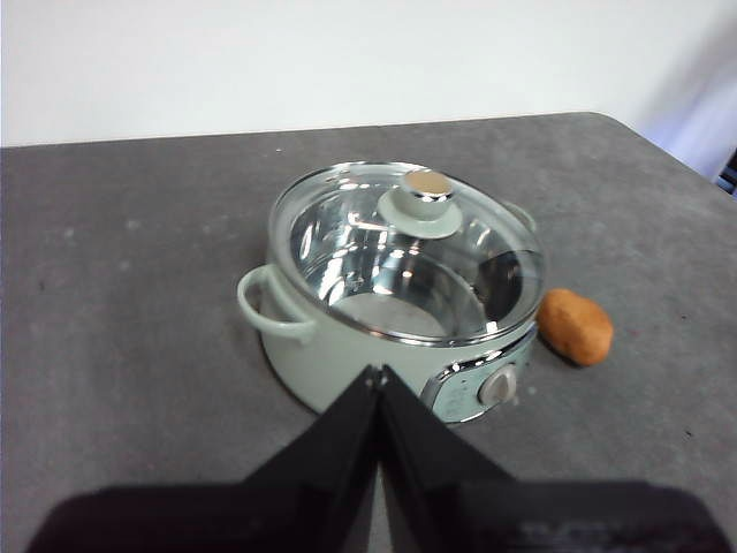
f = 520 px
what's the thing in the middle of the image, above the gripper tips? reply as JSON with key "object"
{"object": "pot"}
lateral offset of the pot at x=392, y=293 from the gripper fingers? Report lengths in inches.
right: 0.7
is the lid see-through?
Yes, it's clear
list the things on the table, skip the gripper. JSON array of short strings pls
["pale green electric pot with clear lid", "orange-brown lumpy object"]
